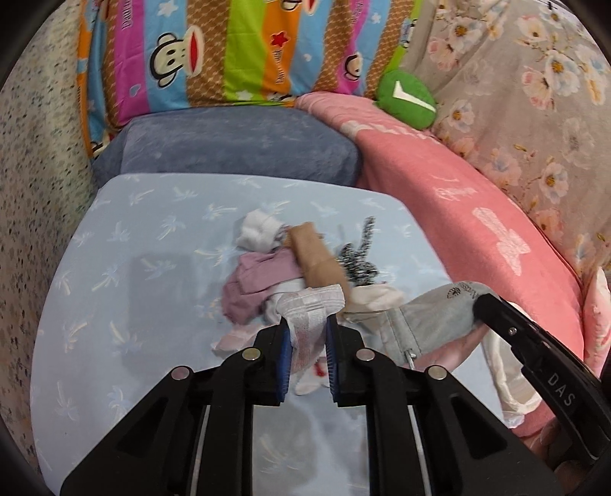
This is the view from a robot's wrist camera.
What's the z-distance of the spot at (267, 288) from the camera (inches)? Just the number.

9.2

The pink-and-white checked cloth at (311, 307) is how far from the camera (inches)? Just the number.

4.2

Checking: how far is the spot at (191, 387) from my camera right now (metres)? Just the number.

0.060

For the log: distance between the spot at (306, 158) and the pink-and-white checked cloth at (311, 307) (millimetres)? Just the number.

590

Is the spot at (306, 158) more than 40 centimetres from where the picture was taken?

yes

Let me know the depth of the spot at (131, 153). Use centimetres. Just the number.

41.1

